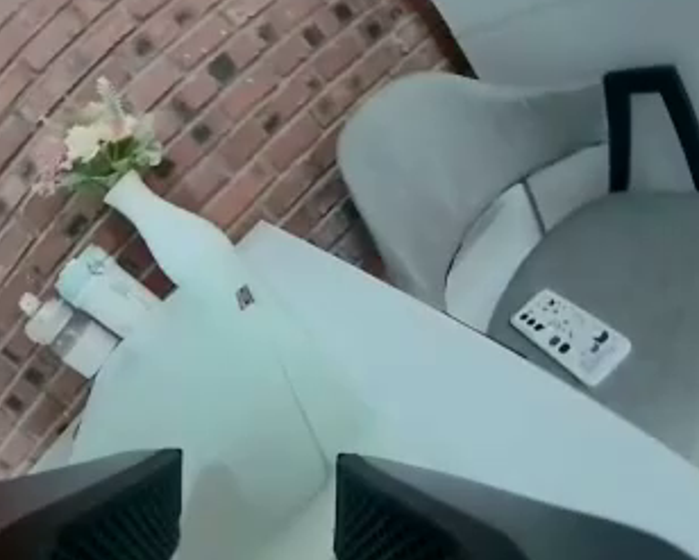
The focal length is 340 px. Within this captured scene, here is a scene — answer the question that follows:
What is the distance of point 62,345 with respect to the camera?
0.38m

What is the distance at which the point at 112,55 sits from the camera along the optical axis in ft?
1.29

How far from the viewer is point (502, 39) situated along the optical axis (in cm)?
55.0

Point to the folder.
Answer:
(212, 395)

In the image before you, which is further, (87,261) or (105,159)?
(87,261)

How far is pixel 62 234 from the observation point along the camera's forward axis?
42.5cm

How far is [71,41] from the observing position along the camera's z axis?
1.159 ft

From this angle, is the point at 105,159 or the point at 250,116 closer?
the point at 105,159

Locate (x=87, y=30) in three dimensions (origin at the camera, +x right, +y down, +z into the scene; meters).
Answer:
(-0.382, -0.403, 0.361)

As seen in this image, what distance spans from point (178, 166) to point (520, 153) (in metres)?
0.56

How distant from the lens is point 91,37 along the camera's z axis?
0.37 metres

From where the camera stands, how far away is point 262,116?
1.779ft

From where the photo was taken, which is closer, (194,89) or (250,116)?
(194,89)

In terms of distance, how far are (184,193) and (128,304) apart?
0.22 m

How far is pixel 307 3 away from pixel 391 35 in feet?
0.60

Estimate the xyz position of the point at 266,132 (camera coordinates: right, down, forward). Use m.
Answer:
(-0.134, -0.257, 0.553)

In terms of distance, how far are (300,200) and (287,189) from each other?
3.4cm

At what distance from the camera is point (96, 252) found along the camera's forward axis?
1.227 feet
